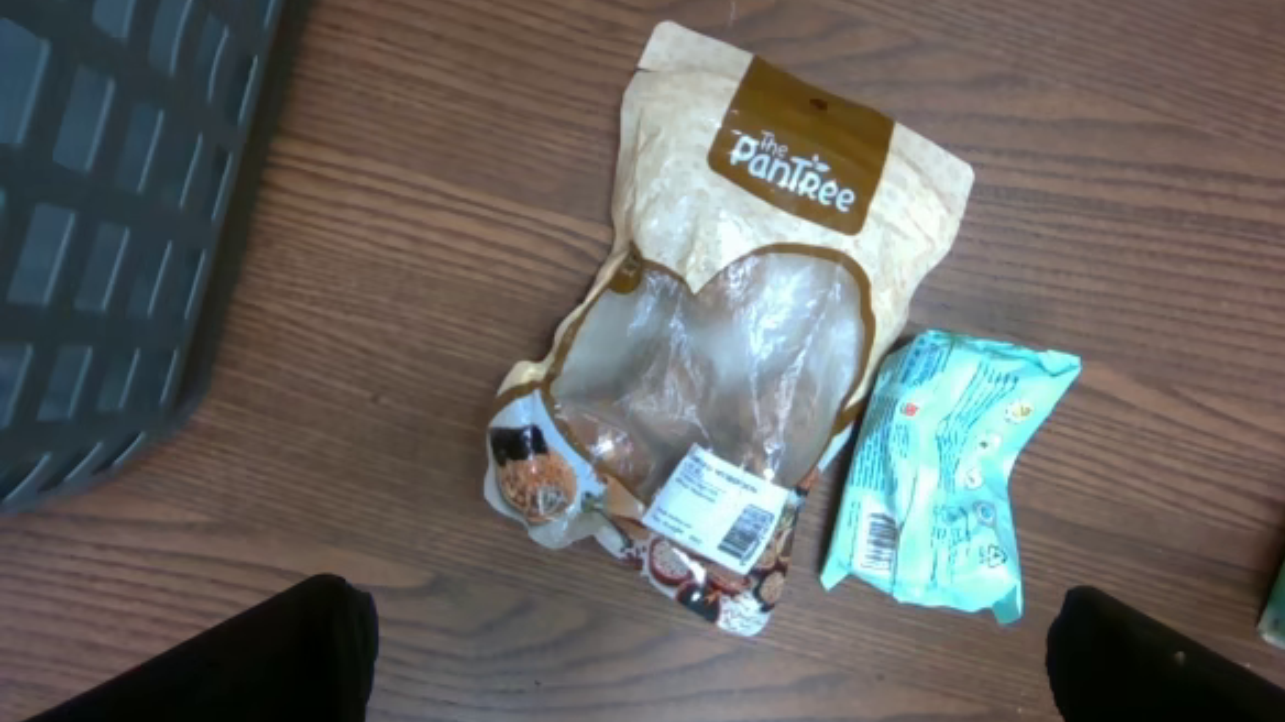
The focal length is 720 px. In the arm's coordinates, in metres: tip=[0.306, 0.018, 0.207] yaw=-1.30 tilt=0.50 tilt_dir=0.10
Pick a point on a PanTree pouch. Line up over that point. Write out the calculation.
PanTree pouch: pixel (667, 430)
Going straight down, the gripper lands at: (658, 469)
Offset right in the image ~ 0.003 m
Offset up in the image ~ 0.016 m
Image right, in the arm's axes = (cos(yaw), sin(yaw)) = (cos(-1.30), sin(-1.30)) = (0.267, -0.964)
Image up, in the arm's axes = (-sin(yaw), cos(yaw)) = (0.964, 0.267)
Move = offset right * image right + offset up * image up = 0.003 * (0.267, -0.964) + 0.016 * (0.964, 0.267) = (0.016, 0.001) m
New position = tip + move = (0.306, 0.018) + (0.016, 0.001) = (0.322, 0.019) m
Distance to move = sqrt(0.016**2 + 0.001**2) = 0.016 m
Lined up to begin with (within 0.02 m)? 0.016 < 0.02, so yes
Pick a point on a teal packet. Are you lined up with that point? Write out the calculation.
Teal packet: pixel (971, 392)
Going straight down, the gripper lands at: (658, 469)
Offset right in the image ~ 0.124 m
Offset up in the image ~ 0.032 m
Image right, in the arm's axes = (cos(yaw), sin(yaw)) = (cos(-1.30), sin(-1.30)) = (0.267, -0.964)
Image up, in the arm's axes = (-sin(yaw), cos(yaw)) = (0.964, 0.267)
Move = offset right * image right + offset up * image up = 0.124 * (0.267, -0.964) + 0.032 * (0.964, 0.267) = (0.064, -0.111) m
New position = tip + move = (0.306, 0.018) + (0.064, -0.111) = (0.370, -0.093) m
Distance to move = sqrt(0.064**2 + (-0.111)**2) = 0.128 m
Lined up (within 0.02 m)? 0.128 >= 0.02, so no
